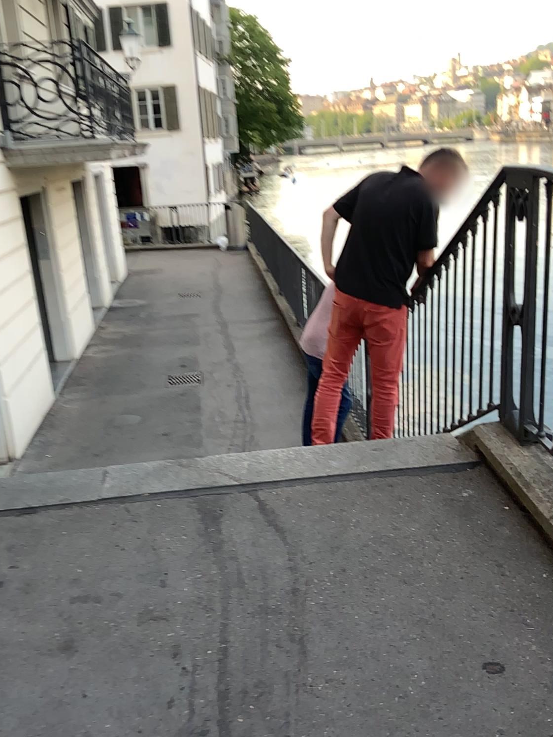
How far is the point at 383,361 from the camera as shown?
413 cm

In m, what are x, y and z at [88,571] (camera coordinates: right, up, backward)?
(-0.62, -0.67, -2.55)

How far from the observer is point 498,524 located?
2669 millimetres

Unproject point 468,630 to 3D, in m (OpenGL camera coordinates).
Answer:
(0.54, -0.73, -2.16)

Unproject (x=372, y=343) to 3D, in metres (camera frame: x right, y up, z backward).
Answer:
(0.50, 0.13, -4.12)

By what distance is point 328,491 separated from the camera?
118 inches

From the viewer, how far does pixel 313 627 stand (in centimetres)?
221

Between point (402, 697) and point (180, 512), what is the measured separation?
3.96 feet

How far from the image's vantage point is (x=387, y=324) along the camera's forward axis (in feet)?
13.3

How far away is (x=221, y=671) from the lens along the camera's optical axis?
2059mm

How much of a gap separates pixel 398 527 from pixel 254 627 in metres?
0.70

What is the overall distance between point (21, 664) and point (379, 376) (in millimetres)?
2499

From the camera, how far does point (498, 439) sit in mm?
3022

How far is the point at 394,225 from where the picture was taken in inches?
153

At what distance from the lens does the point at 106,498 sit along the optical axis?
3034mm

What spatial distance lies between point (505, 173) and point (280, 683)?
1836 millimetres

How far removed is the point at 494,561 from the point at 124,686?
1197mm
